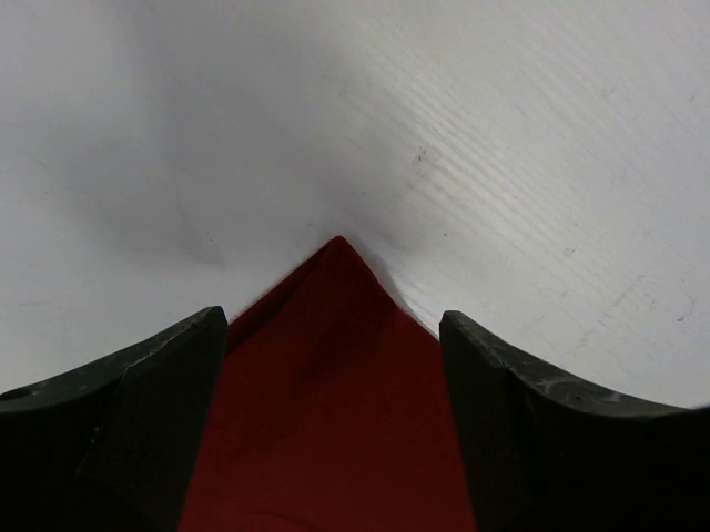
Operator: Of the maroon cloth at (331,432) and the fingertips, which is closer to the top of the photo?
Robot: The fingertips.
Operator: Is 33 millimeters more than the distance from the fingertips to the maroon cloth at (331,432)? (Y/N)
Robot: N.
